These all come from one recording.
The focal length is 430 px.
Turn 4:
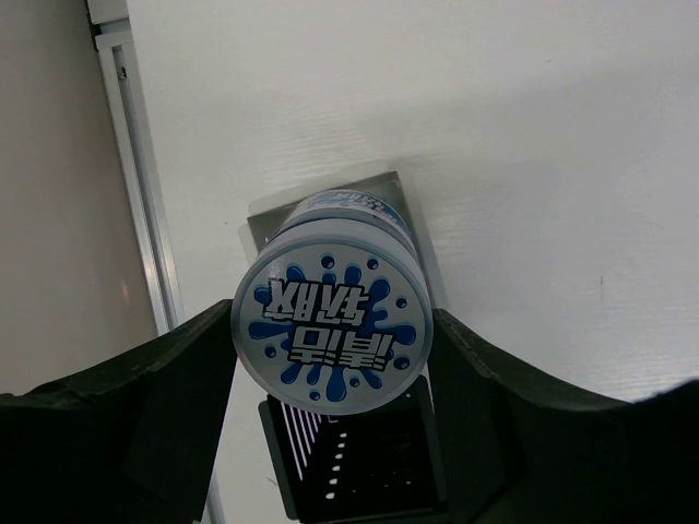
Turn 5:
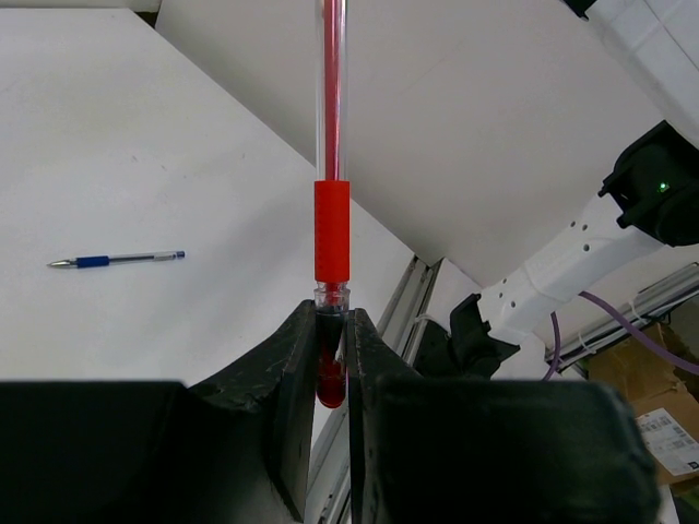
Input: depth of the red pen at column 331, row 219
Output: around 12.1 centimetres
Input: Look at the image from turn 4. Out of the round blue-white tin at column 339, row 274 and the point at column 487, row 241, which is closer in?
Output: the round blue-white tin at column 339, row 274
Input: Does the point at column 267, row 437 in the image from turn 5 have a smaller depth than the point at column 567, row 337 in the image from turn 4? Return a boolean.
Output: true
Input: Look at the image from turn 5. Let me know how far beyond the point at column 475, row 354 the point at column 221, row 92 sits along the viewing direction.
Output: around 26.0 centimetres
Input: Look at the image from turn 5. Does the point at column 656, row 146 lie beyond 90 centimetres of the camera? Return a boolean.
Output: false
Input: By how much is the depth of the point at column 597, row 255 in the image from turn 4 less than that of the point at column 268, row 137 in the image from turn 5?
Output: 48.5 centimetres
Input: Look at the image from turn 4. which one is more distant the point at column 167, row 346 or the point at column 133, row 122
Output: the point at column 133, row 122
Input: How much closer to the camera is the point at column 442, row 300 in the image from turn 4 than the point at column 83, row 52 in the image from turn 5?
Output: 32.7 centimetres
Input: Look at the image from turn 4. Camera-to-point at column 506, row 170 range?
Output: around 28.9 centimetres
